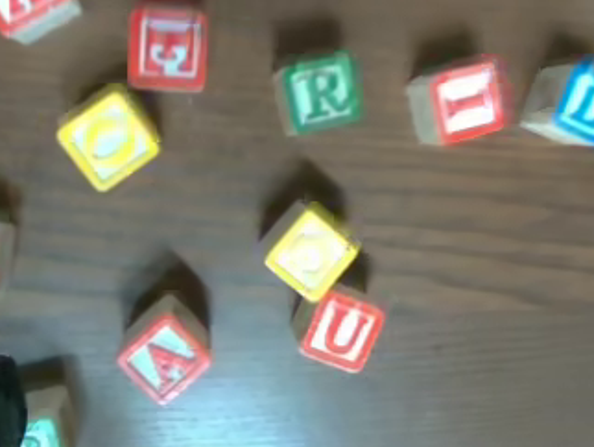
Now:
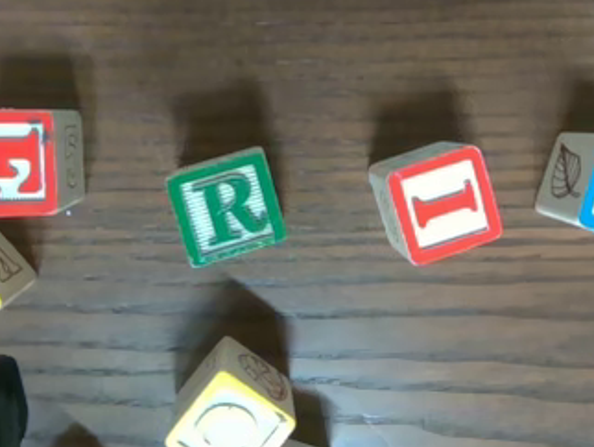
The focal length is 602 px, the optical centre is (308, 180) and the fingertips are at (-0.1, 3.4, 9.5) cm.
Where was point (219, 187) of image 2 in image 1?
[317, 79]
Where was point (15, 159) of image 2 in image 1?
[176, 46]
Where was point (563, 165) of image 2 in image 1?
[541, 90]
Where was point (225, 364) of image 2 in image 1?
[310, 206]
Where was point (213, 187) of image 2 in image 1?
[312, 78]
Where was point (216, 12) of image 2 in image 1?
out of view
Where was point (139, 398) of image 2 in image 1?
[230, 244]
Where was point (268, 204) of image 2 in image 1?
[348, 93]
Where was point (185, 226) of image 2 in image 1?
[291, 104]
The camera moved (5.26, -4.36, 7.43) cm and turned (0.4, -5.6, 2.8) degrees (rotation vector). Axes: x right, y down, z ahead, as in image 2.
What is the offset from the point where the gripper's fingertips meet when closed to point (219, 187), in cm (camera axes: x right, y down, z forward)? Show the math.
Same point in image 1: (317, 79)
Lens distortion: small
Without the rotation = (317, 79) rotated by (-0.4, 5.6, -2.8) degrees = (371, 81)
Shift in x = 371 - 219 = 152 px
Pixels from centre = 371 - 308 = 63 px
Depth = (focal length * move right - pixels from centre * move ahead) / shift = (602 * 5.26 - 63 * 7.43) / 152 = (3166.52 - 468.09) / 152 = 2698.43 / 152 = 17.8 cm
Right of the camera = (x - centre x) * depth / focal length = (219 - 308) * 17.8 / 602 = -2.6 cm
Down from the camera = (y - centre y) * depth / focal length = (187 - 180) * 17.8 / 602 = 0.2 cm
Offset = (right, down, depth) - fingertips = (-2.6, 0.2, 17.8) - (-0.1, 3.4, 9.5) = (-2.5, -3.2, 8.3) cm
Would closing now pinch that exact spot? no
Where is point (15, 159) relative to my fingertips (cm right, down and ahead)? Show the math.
Same point in image 1: (176, 46)
Lens distortion: small
Without the rotation = (176, 46) rotated by (-0.4, 5.6, -2.8) degrees = (231, 58)
Shift in x = 231 - 15 = 216 px
Pixels from centre = 231 - 308 = -77 px
Depth = (focal length * move right - pixels from centre * move ahead) / shift = (602 * 5.26 - (-77) * 7.43) / 216 = (3166.52 - (-572.11)) / 216 = 3738.63 / 216 = 17.3 cm
Right of the camera = (x - centre x) * depth / focal length = (15 - 308) * 17.3 / 602 = -8.4 cm
Down from the camera = (y - centre y) * depth / focal length = (159 - 180) * 17.3 / 602 = -0.6 cm
Offset = (right, down, depth) - fingertips = (-8.4, -0.6, 17.3) - (-0.1, 3.4, 9.5) = (-8.3, -4.0, 7.8) cm
Would closing now pinch that exact spot? no
